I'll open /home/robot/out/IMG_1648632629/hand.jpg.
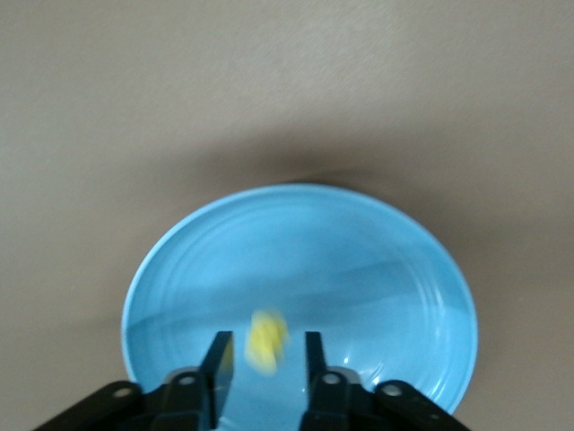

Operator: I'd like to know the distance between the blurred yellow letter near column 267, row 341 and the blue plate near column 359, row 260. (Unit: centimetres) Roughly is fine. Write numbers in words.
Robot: seven centimetres
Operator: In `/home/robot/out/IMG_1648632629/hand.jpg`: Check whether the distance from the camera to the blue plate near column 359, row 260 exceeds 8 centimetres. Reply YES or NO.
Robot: YES
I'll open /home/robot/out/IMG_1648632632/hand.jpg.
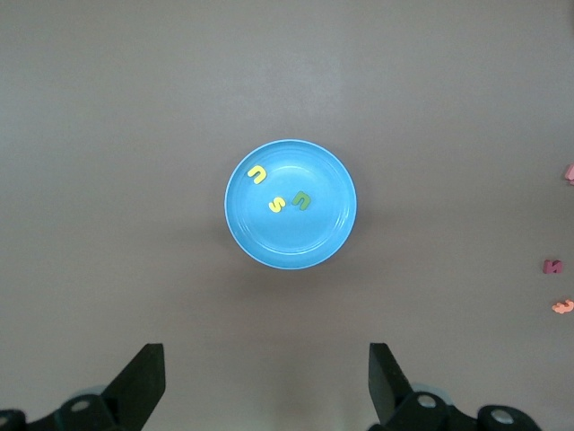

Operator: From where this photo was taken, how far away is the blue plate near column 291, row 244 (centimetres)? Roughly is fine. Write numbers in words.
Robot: fifty-five centimetres
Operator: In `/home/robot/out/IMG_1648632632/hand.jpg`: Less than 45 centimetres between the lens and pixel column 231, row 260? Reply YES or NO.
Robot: NO
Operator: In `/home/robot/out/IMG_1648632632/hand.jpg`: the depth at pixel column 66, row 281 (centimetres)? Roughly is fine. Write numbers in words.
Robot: fifty-seven centimetres
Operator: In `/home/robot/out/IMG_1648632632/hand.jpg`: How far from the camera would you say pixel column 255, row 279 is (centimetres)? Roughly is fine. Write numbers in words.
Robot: fifty-seven centimetres
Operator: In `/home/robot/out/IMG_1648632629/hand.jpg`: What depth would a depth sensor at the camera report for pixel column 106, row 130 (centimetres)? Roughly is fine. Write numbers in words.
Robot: eighteen centimetres
